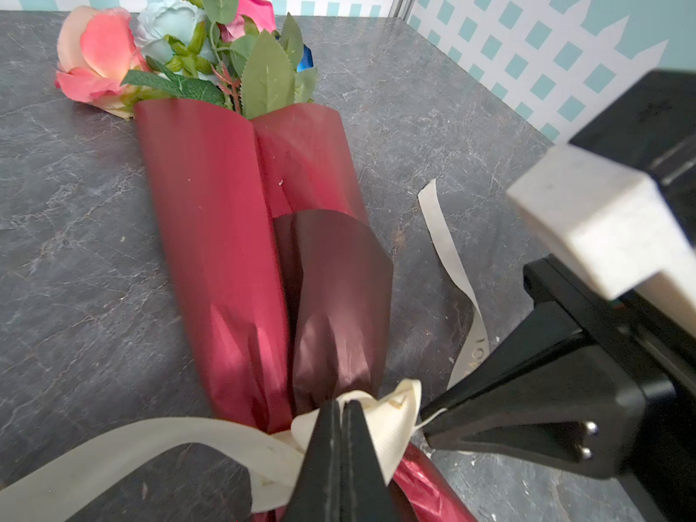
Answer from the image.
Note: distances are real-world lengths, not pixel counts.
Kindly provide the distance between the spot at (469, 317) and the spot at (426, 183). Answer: About 152 mm.
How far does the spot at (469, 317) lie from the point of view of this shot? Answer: About 256 mm.
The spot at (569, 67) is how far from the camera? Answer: About 502 mm.
